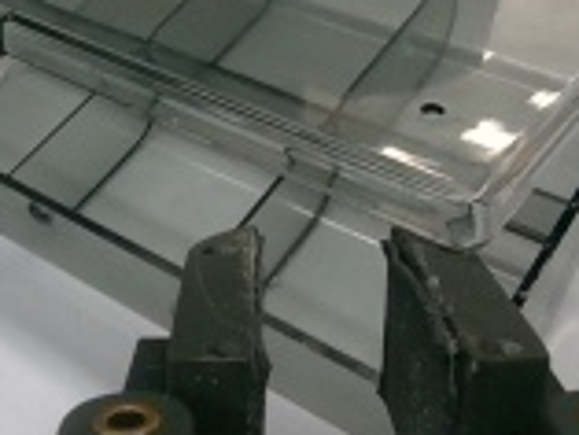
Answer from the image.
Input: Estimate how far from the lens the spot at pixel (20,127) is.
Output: 23.6 cm
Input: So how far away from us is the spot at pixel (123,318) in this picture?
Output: 19.0 cm
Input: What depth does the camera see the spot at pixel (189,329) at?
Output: 7.9 cm
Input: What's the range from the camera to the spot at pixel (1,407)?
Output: 18.1 cm
